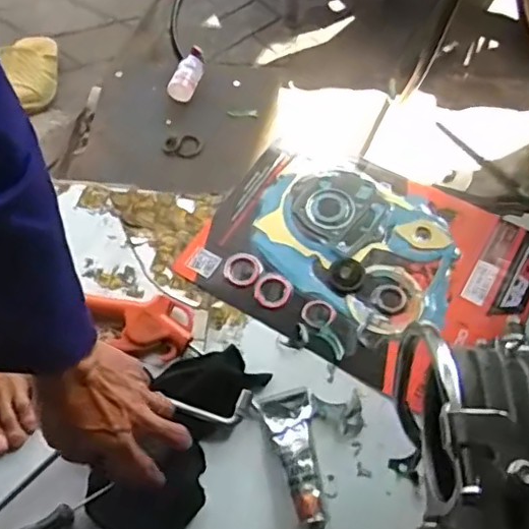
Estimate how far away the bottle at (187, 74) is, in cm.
94.7
